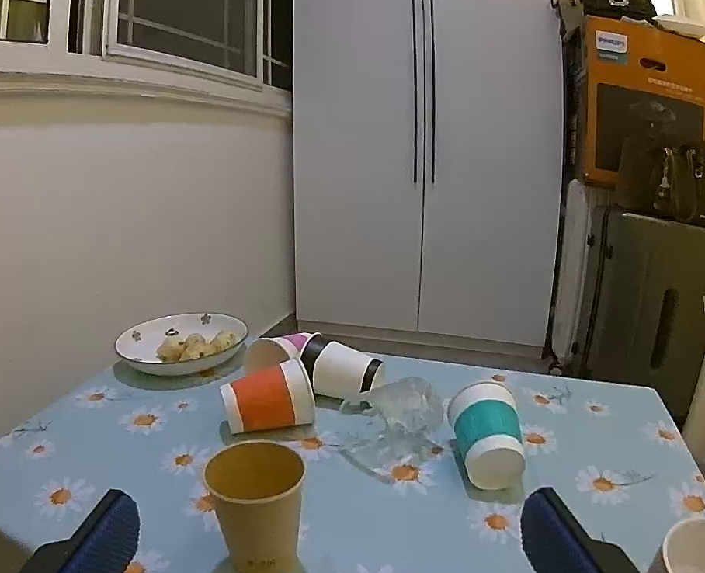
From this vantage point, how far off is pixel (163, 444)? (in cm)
The camera is 46.3 centimeters from pixel (163, 444).
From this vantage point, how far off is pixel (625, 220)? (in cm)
The camera is 111.0 centimeters from pixel (625, 220).
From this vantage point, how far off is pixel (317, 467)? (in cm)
The camera is 43.8 centimeters from pixel (317, 467).
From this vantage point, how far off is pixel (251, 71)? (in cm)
The camera is 156.0 centimeters from pixel (251, 71).
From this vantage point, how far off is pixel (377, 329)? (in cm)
The camera is 192.2 centimeters from pixel (377, 329).
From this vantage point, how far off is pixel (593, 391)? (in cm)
The camera is 59.7 centimeters from pixel (593, 391).
